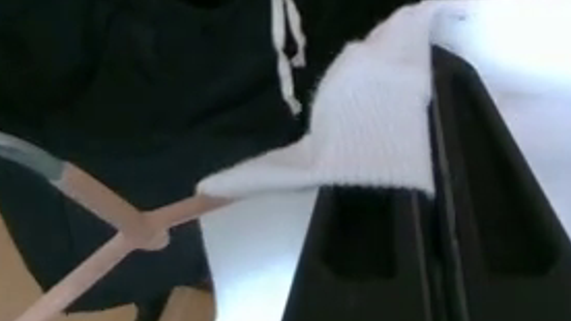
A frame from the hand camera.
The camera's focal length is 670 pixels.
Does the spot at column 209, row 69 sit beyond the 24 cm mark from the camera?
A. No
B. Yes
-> B.
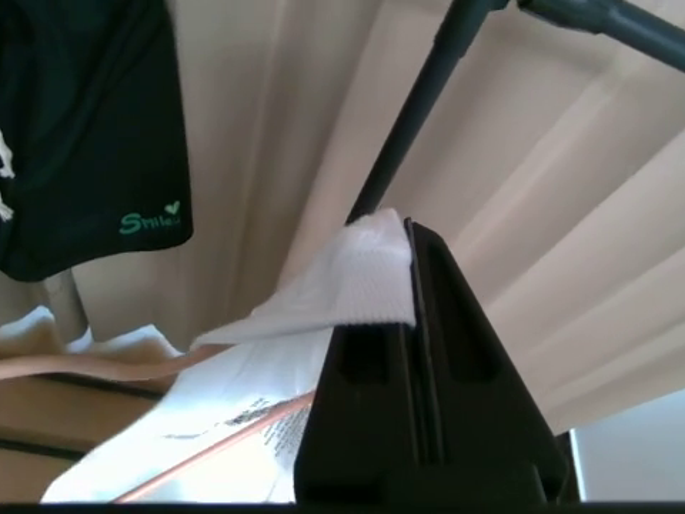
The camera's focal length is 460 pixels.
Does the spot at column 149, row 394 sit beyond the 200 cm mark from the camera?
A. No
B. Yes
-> A.
